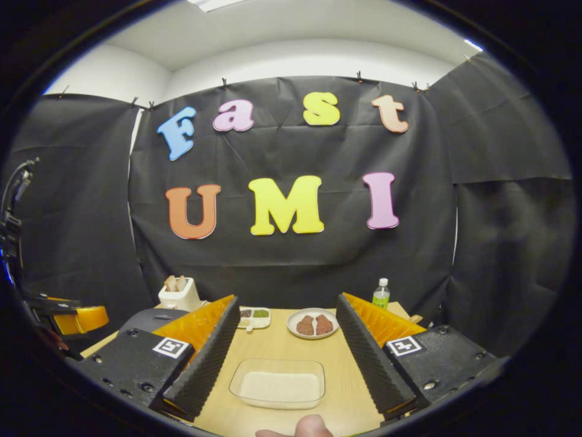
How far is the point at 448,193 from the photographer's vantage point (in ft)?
2.719

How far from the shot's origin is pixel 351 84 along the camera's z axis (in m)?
0.908

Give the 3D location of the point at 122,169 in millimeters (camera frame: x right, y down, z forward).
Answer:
(-914, -311, 725)

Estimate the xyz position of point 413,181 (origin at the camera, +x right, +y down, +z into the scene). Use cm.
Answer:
(65.8, -22.6, 88.3)

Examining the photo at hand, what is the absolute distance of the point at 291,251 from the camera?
93.4 cm

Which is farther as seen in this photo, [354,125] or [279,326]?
[354,125]

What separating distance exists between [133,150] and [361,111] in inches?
52.38

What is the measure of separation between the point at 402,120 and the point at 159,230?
60.88 inches

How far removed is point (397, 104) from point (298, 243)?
1146 mm

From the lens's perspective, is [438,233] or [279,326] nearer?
[279,326]

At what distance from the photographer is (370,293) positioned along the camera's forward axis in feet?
2.967

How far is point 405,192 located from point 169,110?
1.456 m

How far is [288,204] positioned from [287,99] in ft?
2.248

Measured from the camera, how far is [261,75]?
93.1 cm

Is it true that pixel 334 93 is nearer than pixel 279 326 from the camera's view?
No

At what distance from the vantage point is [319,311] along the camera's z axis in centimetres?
73.3

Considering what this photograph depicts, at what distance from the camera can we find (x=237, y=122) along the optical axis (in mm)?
906

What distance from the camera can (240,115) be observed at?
2.968 feet

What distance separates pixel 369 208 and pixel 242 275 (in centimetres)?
74.4

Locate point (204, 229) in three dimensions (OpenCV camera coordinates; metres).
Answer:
(-0.438, 0.063, 0.915)

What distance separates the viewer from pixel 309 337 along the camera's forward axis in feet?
1.847
